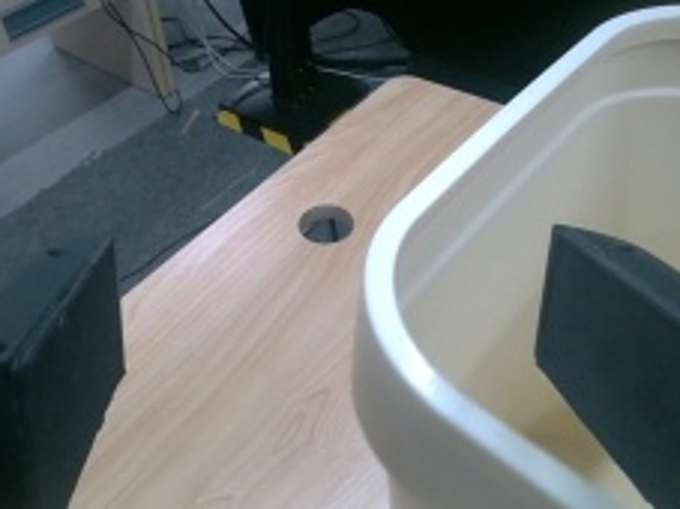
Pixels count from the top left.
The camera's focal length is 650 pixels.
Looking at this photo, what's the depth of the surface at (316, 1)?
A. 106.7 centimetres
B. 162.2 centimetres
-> B
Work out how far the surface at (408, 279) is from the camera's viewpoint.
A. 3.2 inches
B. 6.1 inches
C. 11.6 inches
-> B
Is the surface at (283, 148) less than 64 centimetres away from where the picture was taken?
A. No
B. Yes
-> A
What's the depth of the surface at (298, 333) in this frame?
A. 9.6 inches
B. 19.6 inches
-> B
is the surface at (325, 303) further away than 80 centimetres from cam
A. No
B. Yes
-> A
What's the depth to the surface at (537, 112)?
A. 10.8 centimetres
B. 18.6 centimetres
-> B
